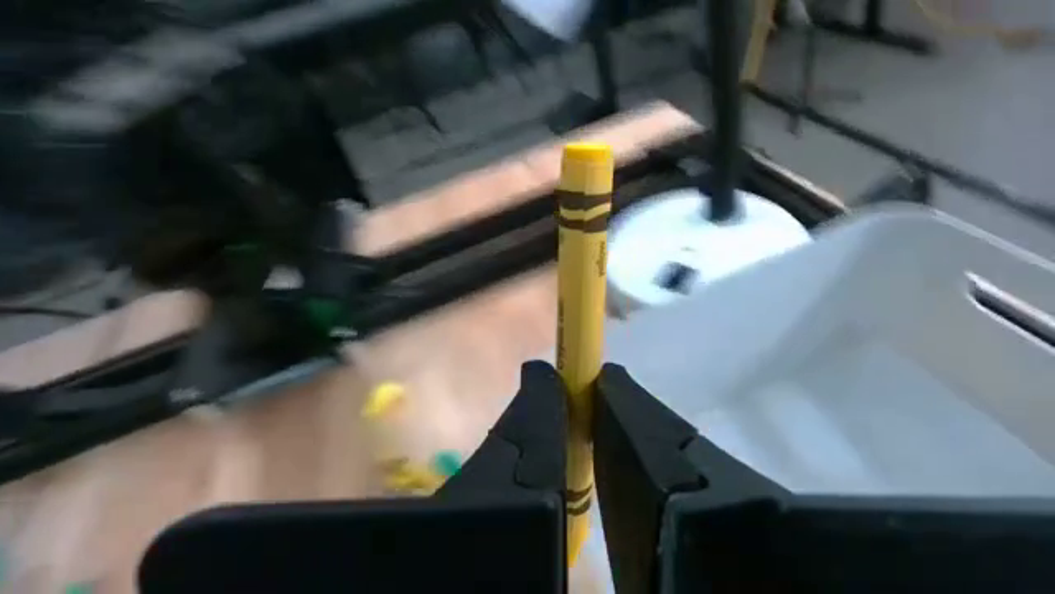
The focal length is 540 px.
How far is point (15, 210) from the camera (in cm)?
15.0
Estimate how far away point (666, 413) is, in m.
0.08
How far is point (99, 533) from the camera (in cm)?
30.6
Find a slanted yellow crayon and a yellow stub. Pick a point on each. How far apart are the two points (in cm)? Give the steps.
Slanted yellow crayon: at (587, 170), depth ≈ 8.4 cm
Yellow stub: at (386, 398), depth ≈ 32.9 cm
Offset across the image ≈ 13.0 cm
Depth offset = 32.9 - 8.4 = 24.5 cm
Total distance = √(offset across the image² + depth offset²) = √(13.0² + 24.5²) = 27.7 cm
